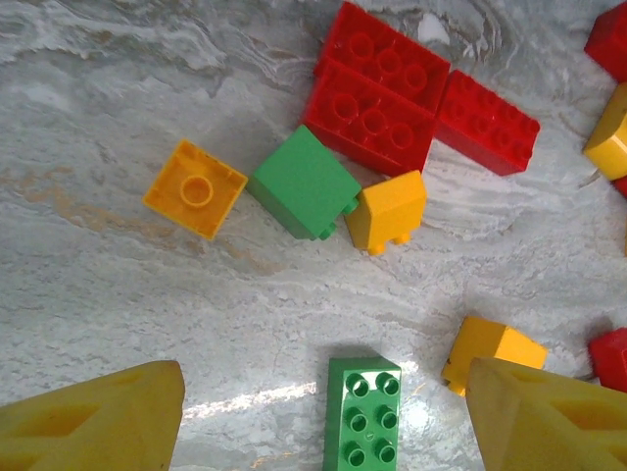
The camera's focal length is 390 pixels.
The sideways and vertical offset from the gripper's axis to the green square brick at (302, 182) is 9 millimeters left and 22 millimeters up.
To be level with the orange brick at (389, 209), the gripper must still advance 95 millimeters.
In the gripper's forward direction, the gap from the tips to the green oblong brick at (362, 412) measures 59 millimeters.
In the wrist view, the vertical jog that puts the tool tip in line with the orange brick at (389, 209) is 7 millimeters up.
The horizontal and vertical correction to target the green oblong brick at (362, 412) is 19 millimeters right and 82 millimeters down.
